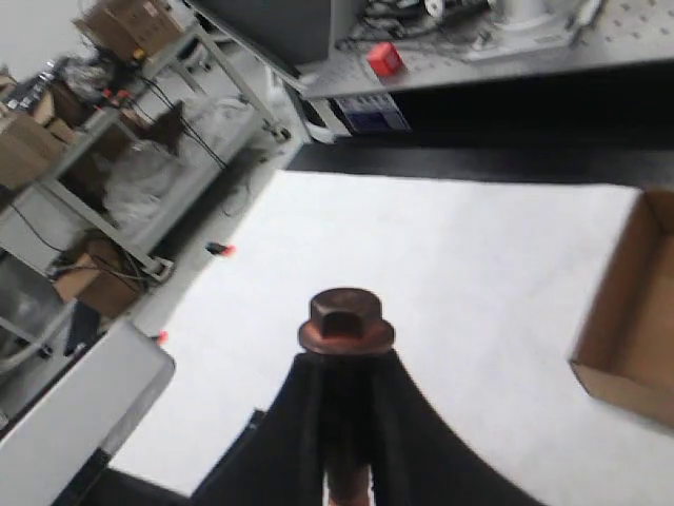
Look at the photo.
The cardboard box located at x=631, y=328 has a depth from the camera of 0.38m.
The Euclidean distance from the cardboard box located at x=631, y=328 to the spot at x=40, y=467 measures 0.37m.
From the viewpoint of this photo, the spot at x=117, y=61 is 2.35m away.
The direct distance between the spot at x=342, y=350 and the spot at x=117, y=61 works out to 2.59m.
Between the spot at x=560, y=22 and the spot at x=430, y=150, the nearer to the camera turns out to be the spot at x=560, y=22.
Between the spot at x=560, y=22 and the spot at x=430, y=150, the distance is 0.20m.
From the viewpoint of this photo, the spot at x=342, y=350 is 0.10m away.
